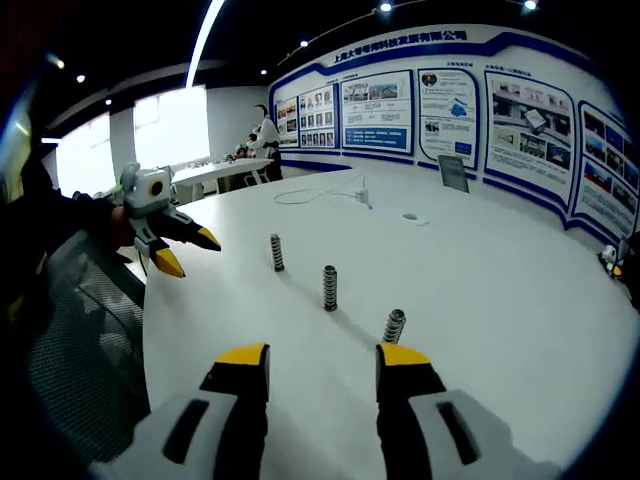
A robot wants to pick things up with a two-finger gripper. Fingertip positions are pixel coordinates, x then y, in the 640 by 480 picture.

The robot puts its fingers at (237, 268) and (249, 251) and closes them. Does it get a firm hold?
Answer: No

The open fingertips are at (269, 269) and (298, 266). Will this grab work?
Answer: No

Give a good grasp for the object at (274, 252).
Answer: [[264, 250], [291, 259]]

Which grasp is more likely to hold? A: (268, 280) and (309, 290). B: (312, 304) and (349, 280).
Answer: B

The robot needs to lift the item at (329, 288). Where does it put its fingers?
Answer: [[318, 292], [342, 289]]

